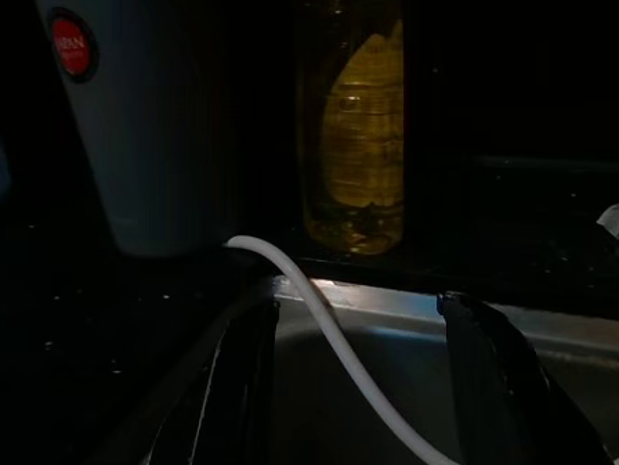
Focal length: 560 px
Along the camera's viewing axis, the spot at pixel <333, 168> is 42 cm out.
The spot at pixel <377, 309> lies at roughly 39 cm from the camera.
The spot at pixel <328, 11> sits 36 cm from the camera.
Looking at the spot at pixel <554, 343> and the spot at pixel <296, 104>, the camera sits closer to the spot at pixel <554, 343>.
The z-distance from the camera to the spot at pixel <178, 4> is 36 cm.
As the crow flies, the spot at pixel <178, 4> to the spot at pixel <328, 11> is 10 cm.
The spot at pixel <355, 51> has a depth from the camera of 37 cm.
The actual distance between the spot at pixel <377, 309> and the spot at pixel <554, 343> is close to 12 cm.
